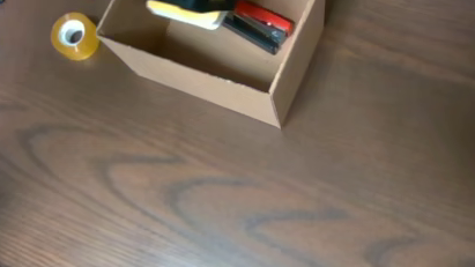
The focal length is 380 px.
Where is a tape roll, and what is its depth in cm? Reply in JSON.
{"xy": [74, 38], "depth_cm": 47.6}
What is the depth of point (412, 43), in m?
0.438
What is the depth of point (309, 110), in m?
0.436
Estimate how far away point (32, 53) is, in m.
0.484
